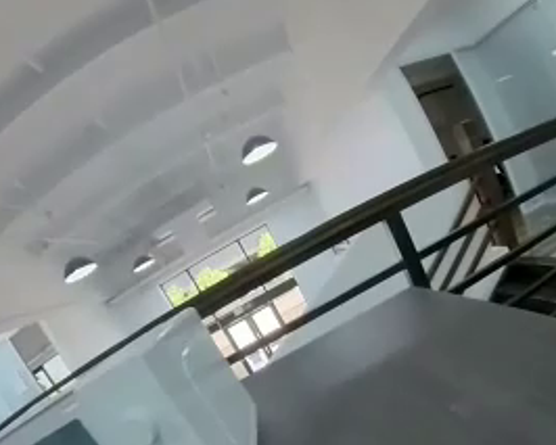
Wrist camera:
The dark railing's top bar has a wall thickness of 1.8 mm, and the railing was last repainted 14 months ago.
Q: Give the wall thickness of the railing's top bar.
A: 1.8 mm
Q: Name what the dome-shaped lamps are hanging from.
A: the ceiling
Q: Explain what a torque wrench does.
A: It tightens a bolt or nut to a chosen amount of turning force.
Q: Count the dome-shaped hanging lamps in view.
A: There are four dome-shaped hanging lamps.
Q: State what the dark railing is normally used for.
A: It keeps people from falling over an edge and gives them something to hold.
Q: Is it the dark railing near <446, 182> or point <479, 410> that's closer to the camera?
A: point <479, 410>
